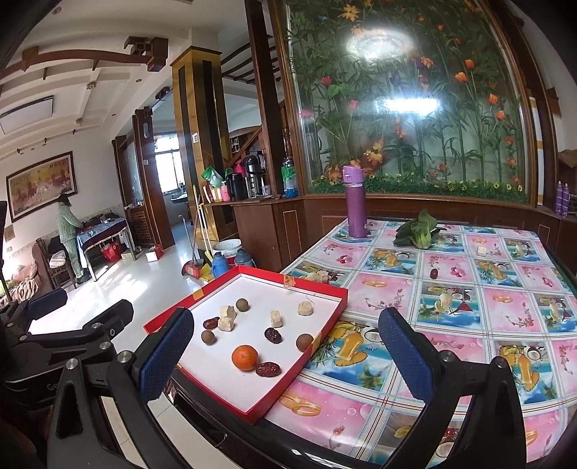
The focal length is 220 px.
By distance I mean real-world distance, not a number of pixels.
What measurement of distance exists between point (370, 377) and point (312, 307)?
6.17 inches

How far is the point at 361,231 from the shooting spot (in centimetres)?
66.6

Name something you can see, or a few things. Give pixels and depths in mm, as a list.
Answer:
- bok choy (418, 231): 507 mm
- loose date (433, 273): 386 mm
- purple bottle (357, 202): 636 mm

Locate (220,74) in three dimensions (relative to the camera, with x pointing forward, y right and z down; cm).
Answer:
(188.1, -72.9, -189.4)

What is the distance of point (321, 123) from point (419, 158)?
0.739 metres

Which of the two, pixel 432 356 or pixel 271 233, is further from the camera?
pixel 271 233

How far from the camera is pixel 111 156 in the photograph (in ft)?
11.242

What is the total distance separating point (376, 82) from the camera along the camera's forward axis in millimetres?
1101

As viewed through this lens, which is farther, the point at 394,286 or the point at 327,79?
the point at 327,79

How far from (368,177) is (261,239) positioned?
3.149 feet

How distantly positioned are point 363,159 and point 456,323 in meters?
1.320

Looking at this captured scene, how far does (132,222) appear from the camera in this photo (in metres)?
3.635

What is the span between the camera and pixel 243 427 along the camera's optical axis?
179 millimetres

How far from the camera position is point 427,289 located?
14.33 inches

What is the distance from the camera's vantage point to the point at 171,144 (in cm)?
455.8

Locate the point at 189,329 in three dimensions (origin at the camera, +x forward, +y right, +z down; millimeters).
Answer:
(98, -48, 43)

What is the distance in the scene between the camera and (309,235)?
1.744m

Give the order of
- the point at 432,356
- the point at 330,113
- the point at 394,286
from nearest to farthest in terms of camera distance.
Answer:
the point at 432,356, the point at 394,286, the point at 330,113
